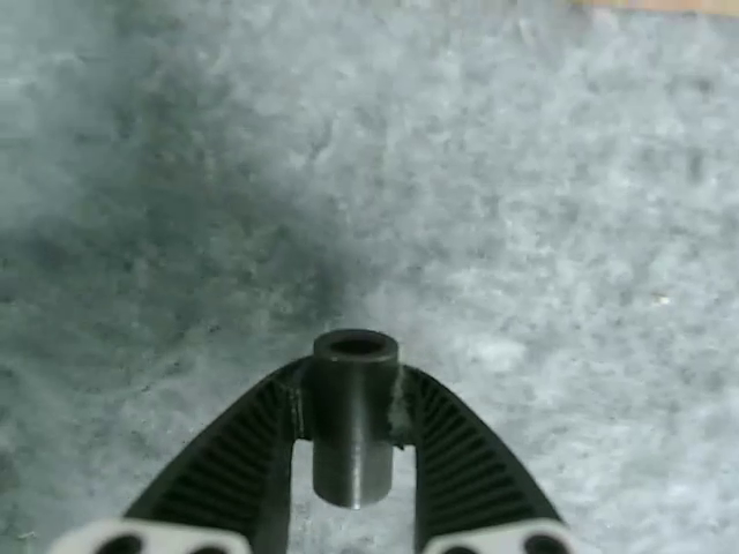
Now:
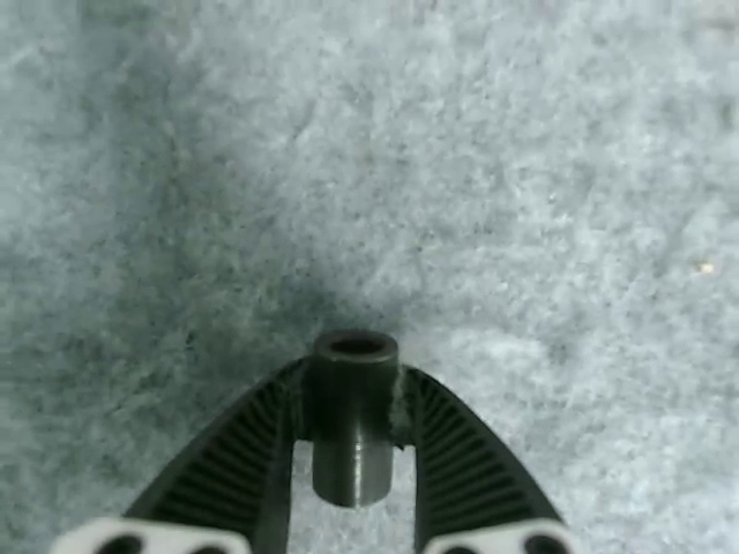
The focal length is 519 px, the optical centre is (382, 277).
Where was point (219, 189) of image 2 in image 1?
[242, 199]
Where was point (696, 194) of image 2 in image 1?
[663, 235]
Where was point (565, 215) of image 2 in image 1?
[548, 245]
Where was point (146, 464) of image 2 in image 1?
[167, 439]
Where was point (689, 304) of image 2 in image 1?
[647, 330]
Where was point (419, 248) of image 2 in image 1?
[420, 267]
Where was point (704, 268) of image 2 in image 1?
[662, 300]
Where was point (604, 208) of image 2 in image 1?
[583, 241]
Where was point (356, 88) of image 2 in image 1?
[371, 113]
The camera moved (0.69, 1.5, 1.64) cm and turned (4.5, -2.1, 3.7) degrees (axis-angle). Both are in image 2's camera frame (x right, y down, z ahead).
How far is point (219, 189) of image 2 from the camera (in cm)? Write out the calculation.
Same point in image 1: (242, 199)
Lens distortion: small
Without the rotation = (242, 199) rotated by (-4.5, 2.1, -3.7) degrees = (260, 249)
Disparity in y = 249 - 189 = 60 px
Pixels from centre = 249 - 277 = -28 px
Depth = (focal length × move down - pixels from centre × move ahead) / disparity = (519 × 1.5 - (-28) × 1.64) / 60 = (778.5 - (-45.92)) / 60 = 824.42 / 60 = 13.7 cm
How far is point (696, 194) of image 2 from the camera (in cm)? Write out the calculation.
Same point in image 1: (663, 235)
Lens distortion: small
Without the rotation = (663, 235) rotated by (-4.5, 2.1, -3.7) degrees = (685, 256)
Disparity in y = 256 - 194 = 62 px
Pixels from centre = 256 - 277 = -21 px
Depth = (focal length × move down - pixels from centre × move ahead) / disparity = (519 × 1.5 - (-21) × 1.64) / 62 = (778.5 - (-34.44)) / 62 = 812.94 / 62 = 13.1 cm
